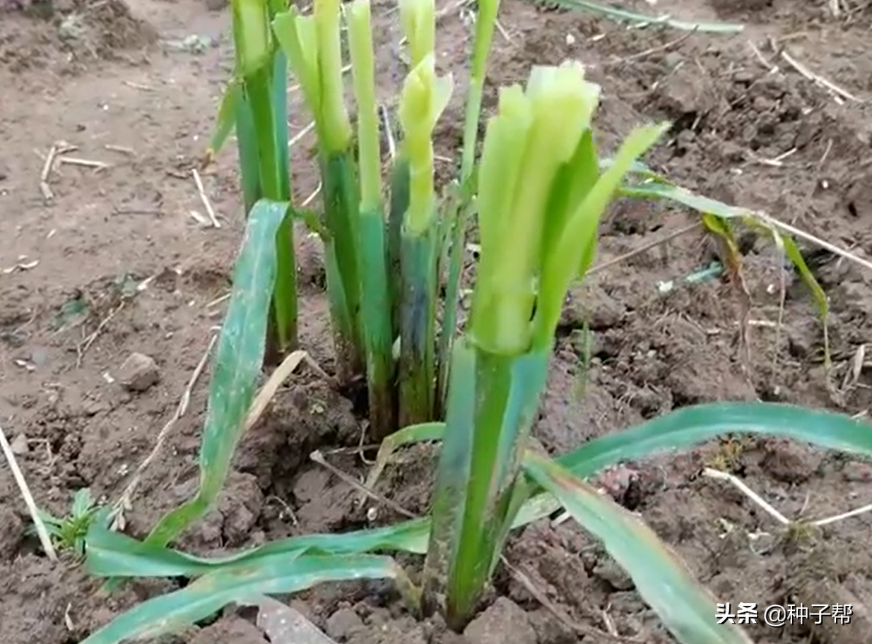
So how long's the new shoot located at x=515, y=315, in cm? 22.4 cm.
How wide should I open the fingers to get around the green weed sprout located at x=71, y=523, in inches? 1.3 in.
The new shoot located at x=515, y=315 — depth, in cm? 80.3 cm.
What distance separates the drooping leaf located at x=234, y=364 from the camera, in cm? 87.8 cm.
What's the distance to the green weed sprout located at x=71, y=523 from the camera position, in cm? 101.2 cm.
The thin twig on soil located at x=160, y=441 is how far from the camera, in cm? 104.4 cm.
